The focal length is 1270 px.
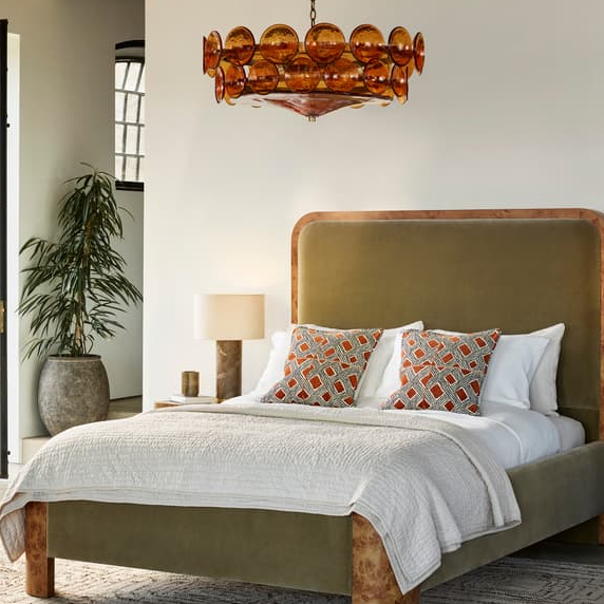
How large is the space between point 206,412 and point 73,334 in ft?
9.75

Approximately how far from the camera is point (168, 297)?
23.0 feet

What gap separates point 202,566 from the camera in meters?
4.42

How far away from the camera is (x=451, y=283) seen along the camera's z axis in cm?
613

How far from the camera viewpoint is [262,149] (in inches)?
265

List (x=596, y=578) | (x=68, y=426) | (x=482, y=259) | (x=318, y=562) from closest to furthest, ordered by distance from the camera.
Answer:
(x=318, y=562) → (x=596, y=578) → (x=482, y=259) → (x=68, y=426)

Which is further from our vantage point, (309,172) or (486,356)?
(309,172)

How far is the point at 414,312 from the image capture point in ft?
20.4

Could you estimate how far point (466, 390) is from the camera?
5.40 m

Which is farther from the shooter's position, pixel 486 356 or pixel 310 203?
pixel 310 203

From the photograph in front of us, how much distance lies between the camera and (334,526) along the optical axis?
13.7 ft

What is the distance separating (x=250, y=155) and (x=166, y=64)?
740 millimetres

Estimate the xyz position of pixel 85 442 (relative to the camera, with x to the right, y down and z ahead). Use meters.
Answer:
(-0.79, 0.51, 4.62)

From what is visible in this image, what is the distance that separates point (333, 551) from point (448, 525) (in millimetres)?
395

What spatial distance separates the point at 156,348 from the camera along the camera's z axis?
7.04m

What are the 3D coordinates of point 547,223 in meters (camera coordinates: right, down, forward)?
(1.15, -0.37, 5.94)

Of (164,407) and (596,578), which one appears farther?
(164,407)

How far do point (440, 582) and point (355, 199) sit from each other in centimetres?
266

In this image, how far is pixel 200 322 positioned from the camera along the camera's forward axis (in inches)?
254

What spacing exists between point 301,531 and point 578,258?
89.6 inches

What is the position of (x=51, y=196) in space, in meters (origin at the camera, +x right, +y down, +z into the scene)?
(-1.55, -0.65, 7.90)

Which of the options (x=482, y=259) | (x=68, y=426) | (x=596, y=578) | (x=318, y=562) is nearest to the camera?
(x=318, y=562)

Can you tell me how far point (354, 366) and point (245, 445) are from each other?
4.68ft
